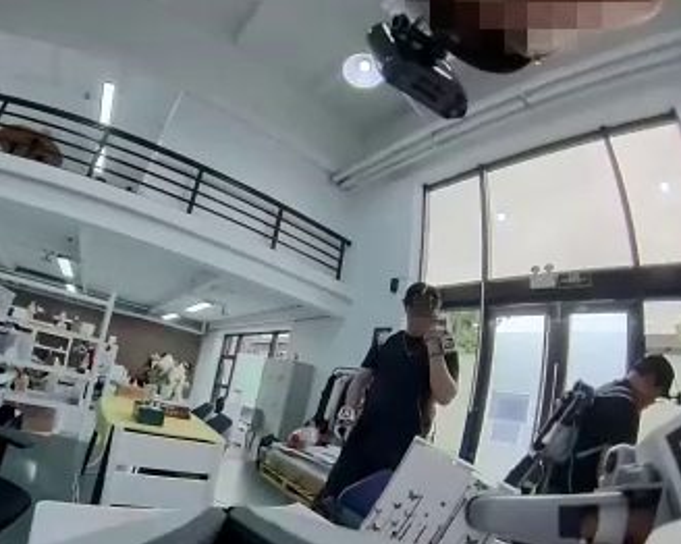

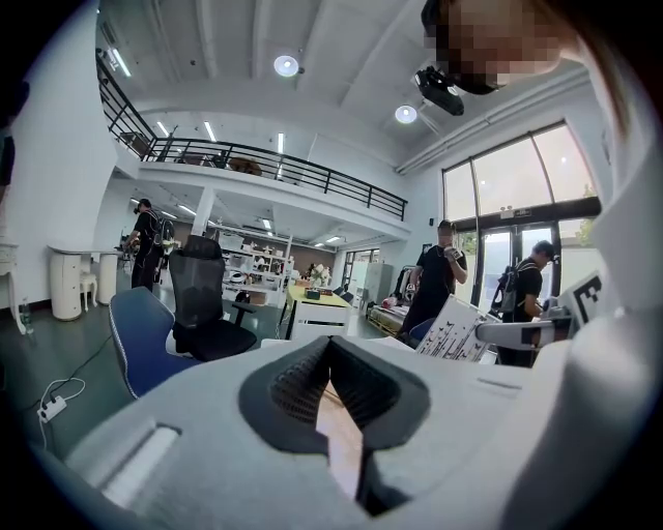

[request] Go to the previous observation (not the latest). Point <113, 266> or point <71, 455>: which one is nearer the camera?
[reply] Point <71, 455>.
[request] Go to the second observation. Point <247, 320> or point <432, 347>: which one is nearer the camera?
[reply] Point <432, 347>.
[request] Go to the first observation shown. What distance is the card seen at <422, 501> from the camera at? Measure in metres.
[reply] 0.21 m.
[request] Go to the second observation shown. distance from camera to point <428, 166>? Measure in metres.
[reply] 3.90 m.
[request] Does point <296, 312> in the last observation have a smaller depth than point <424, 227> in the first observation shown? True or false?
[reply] True.
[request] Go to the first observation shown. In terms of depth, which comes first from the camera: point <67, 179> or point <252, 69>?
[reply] Point <67, 179>.
